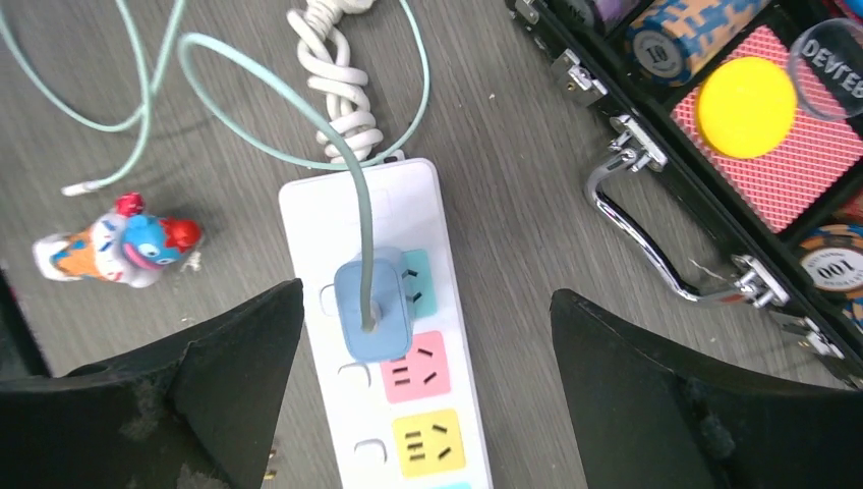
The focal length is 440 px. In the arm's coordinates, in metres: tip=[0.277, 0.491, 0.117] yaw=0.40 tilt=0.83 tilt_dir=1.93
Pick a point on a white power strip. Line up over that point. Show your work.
White power strip: pixel (399, 194)
Where the gripper would land: (421, 273)
Error right in the image ≈ -0.011 m
Error up in the image ≈ 0.038 m
Image right, in the arm's axes = (cos(yaw), sin(yaw)) = (cos(0.40), sin(0.40)) = (0.921, 0.389)
Image up, in the arm's axes = (-sin(yaw), cos(yaw)) = (-0.389, 0.921)
Move = error right × image right + error up × image up = -0.011 × (0.921, 0.389) + 0.038 × (-0.389, 0.921) = (-0.025, 0.031) m
New position = tip + move = (0.277, 0.491) + (-0.025, 0.031) = (0.252, 0.522) m
Length of the move = √((-0.025)² + 0.031²) = 0.040 m
Already lined up (within 0.02 m)? 0.040 ≥ 0.02, so no
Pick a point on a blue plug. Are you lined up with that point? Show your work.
Blue plug: pixel (372, 311)
Where the gripper would land: (421, 273)
Error right in the image ≈ -0.019 m
Error up in the image ≈ -0.009 m
Image right, in the arm's axes = (cos(yaw), sin(yaw)) = (cos(0.40), sin(0.40)) = (0.921, 0.389)
Image up, in the arm's axes = (-sin(yaw), cos(yaw)) = (-0.389, 0.921)
Move = error right × image right + error up × image up = -0.019 × (0.921, 0.389) + (-0.009) × (-0.389, 0.921) = (-0.014, -0.016) m
New position = tip + move = (0.277, 0.491) + (-0.014, -0.016) = (0.263, 0.475) m
Length of the move = √((-0.014)² + (-0.016)²) = 0.021 m
Lined up (within 0.02 m)? 0.021 ≥ 0.02, so no
